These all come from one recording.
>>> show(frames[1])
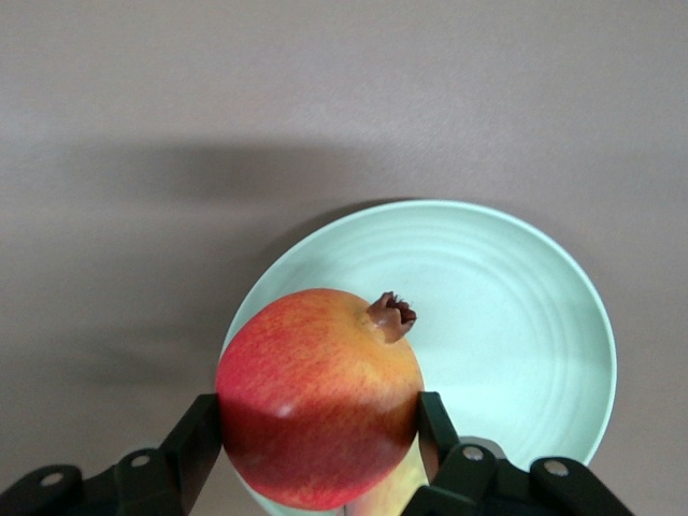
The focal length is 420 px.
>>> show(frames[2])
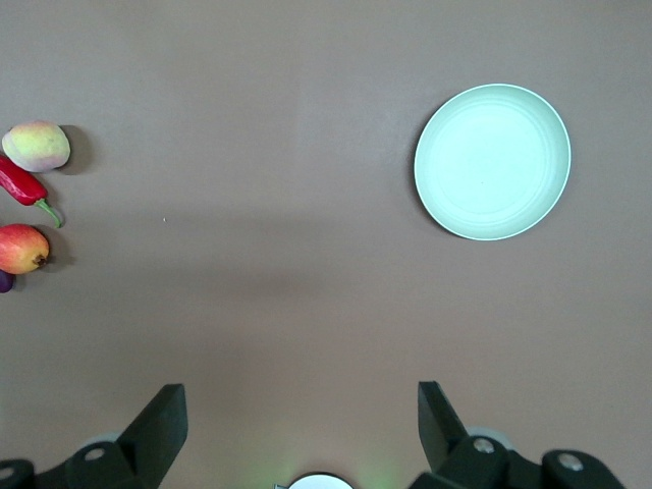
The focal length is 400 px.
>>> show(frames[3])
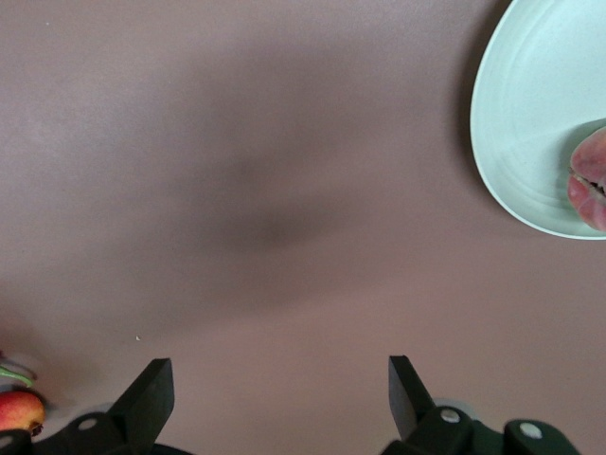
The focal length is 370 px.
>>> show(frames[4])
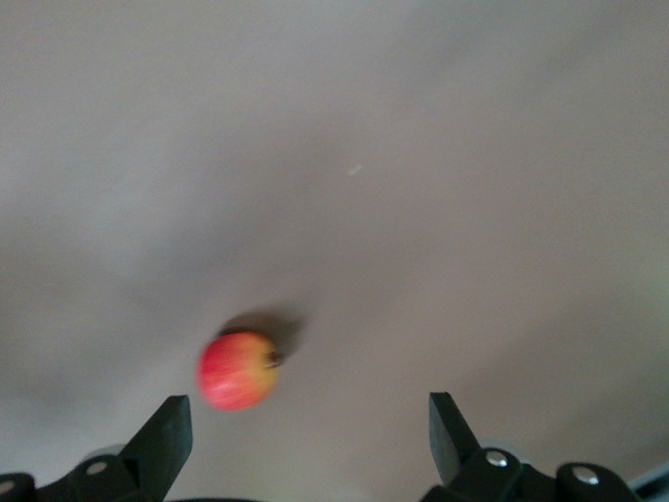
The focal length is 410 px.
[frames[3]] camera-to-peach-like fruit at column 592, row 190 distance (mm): 259
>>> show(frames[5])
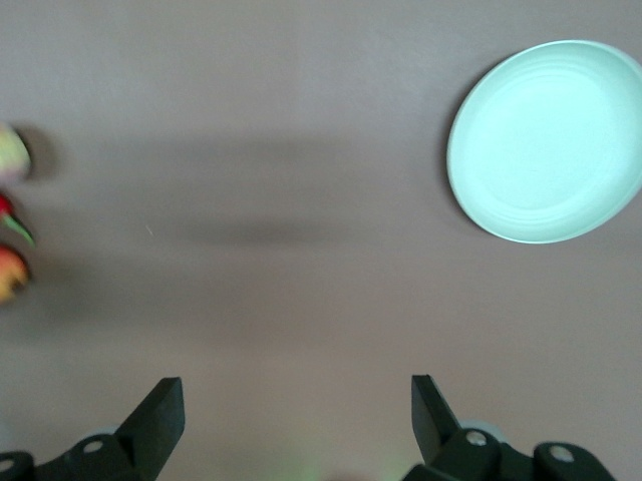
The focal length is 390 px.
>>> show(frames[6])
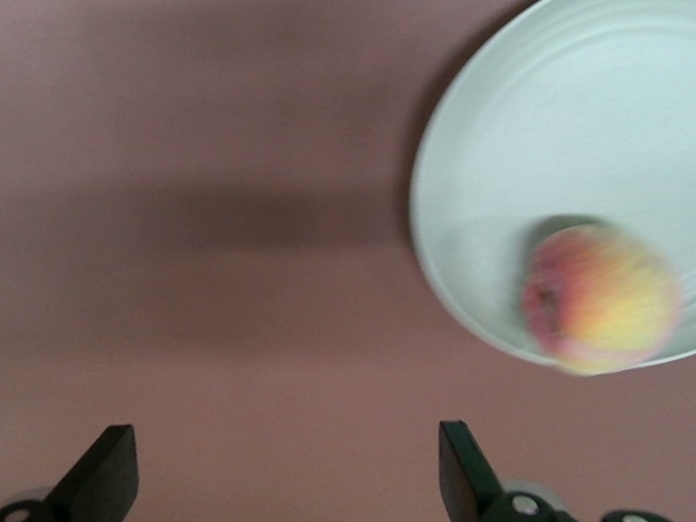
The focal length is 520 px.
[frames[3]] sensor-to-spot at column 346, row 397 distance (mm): 456
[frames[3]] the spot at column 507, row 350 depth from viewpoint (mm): 395
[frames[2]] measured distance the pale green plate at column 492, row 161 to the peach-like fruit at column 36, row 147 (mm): 676
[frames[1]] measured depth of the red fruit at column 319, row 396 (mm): 129
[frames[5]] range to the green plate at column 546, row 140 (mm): 454
